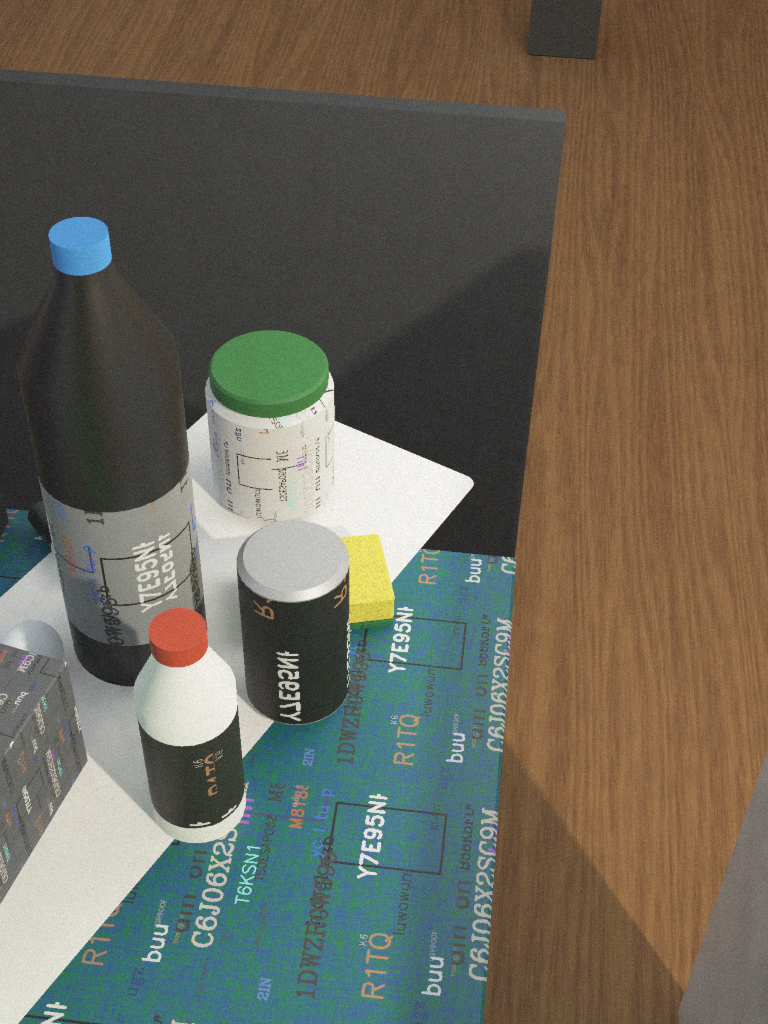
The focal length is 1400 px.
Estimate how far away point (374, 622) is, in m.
0.94
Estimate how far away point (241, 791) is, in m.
0.82
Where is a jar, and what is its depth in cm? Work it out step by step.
Pixel: (271, 425)
Edge pixels: (208, 426), (333, 424)
Apparent span = √((333 - 208)² + (426 - 424)²) = 125 px
Actual span ≈ 8.7 cm
Distance from the camera = focal length · actual span / apparent span = 1400 · 8.7 / 125 = 97.4 cm
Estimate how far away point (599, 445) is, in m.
2.05
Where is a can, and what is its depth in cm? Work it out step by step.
Pixel: (295, 620)
Edge pixels: (241, 622), (349, 622)
Apparent span = 349 - 241 = 108 px
Actual span ≈ 6.4 cm
Distance from the camera = focal length · actual span / apparent span = 1400 · 6.4 / 108 = 83.0 cm
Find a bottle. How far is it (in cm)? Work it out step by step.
Pixel: (190, 731)
Edge pixels: (139, 730), (238, 720)
Apparent span = √((238 - 139)² + (730 - 720)²) = 100 px
Actual span ≈ 5.4 cm
Distance from the camera = focal length · actual span / apparent span = 1400 · 5.4 / 100 = 75.6 cm
